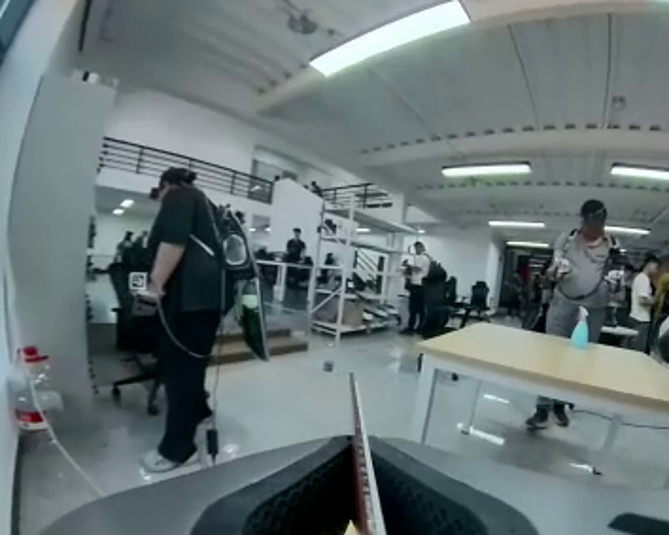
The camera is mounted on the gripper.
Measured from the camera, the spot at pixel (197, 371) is 46.7in away.
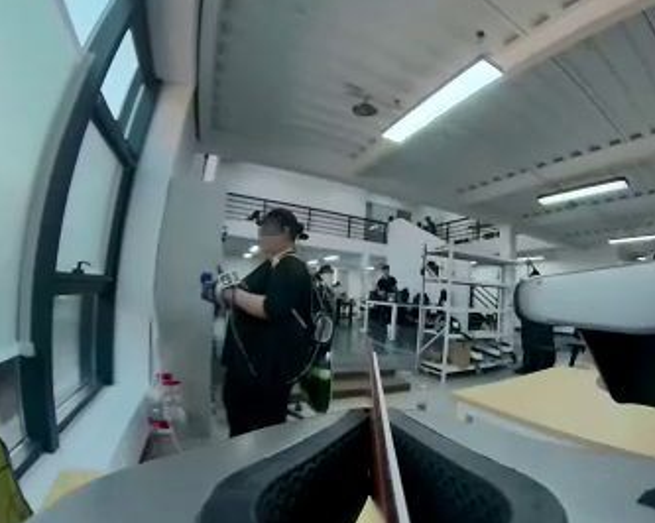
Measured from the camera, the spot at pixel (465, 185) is 159.2in away.
